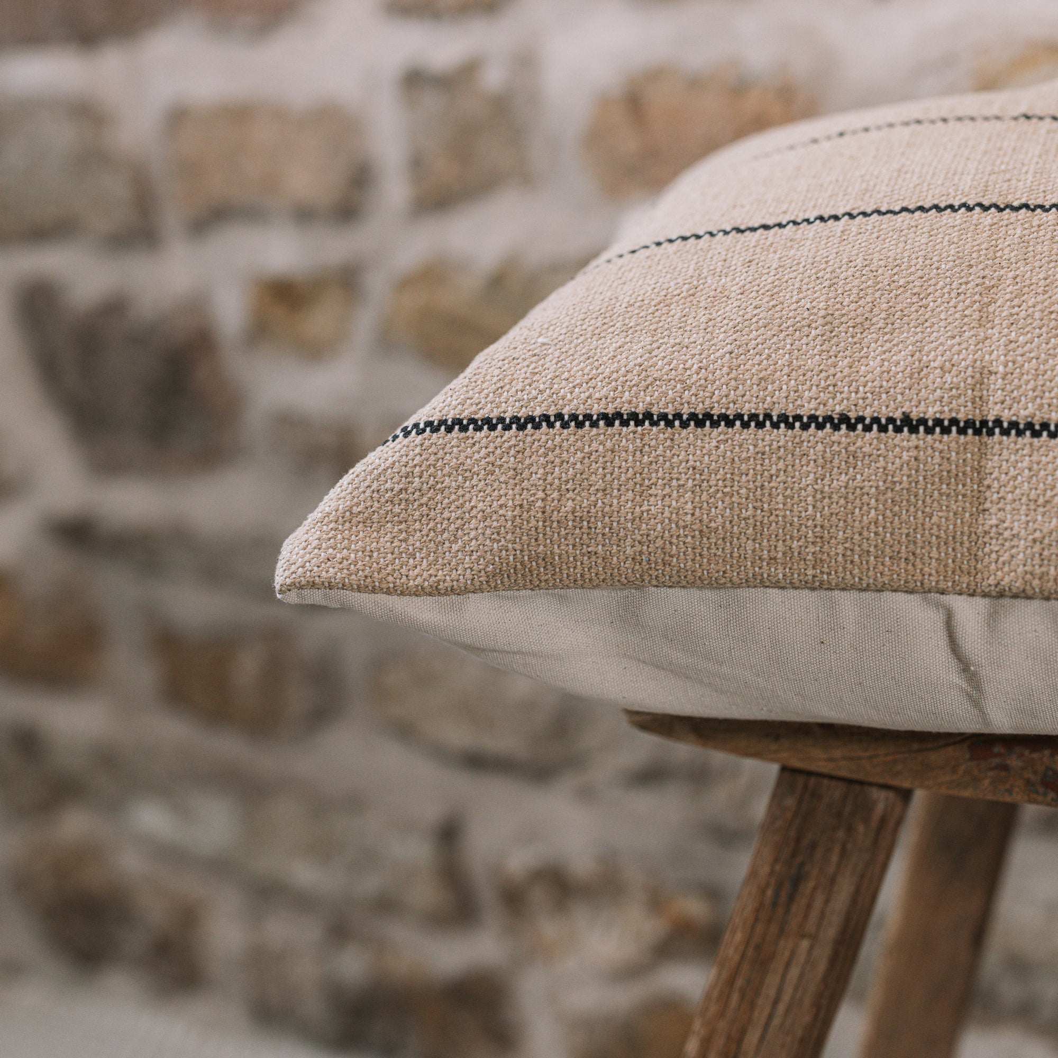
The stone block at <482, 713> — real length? 0.20 m
